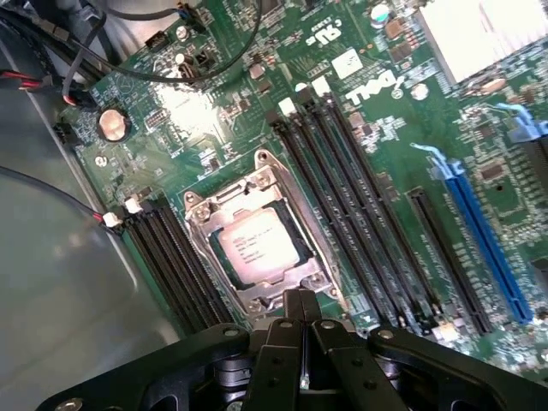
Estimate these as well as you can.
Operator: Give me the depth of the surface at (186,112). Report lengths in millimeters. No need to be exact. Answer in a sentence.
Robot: The camera is 213 mm from the surface at (186,112).
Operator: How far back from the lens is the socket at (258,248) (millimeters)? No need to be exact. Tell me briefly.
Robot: About 210 mm.
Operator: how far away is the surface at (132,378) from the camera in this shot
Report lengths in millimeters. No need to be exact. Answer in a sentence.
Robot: It's 81 mm away.
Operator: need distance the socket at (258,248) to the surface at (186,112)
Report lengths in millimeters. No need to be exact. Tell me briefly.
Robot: Best guess: 97 mm.
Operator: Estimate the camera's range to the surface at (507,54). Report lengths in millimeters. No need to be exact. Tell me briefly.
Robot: Around 162 mm.
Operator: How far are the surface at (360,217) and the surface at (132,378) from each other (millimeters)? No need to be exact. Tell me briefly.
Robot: Roughly 148 mm in a straight line.
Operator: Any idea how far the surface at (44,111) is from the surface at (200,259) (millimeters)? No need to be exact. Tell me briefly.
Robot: Best guess: 148 mm.
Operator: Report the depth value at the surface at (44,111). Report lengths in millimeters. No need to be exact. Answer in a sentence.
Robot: That's 230 mm.
